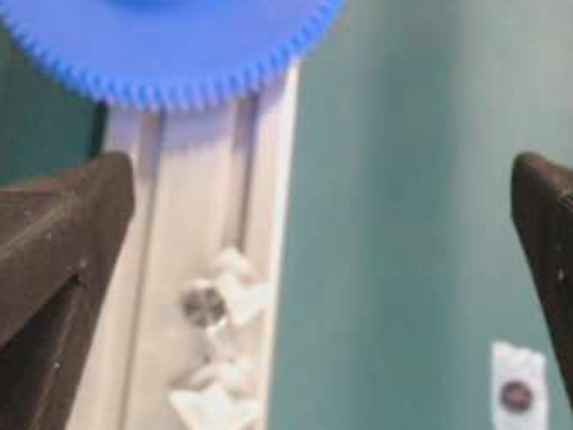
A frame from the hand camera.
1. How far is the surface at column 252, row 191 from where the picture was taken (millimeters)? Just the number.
342
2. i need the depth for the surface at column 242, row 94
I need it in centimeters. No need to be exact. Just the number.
33
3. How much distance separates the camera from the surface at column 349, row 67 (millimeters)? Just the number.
382
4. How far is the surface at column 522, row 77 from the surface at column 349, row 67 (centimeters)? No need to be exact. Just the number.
6
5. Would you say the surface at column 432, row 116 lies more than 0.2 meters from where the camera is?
yes
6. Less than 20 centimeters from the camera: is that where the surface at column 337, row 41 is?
no
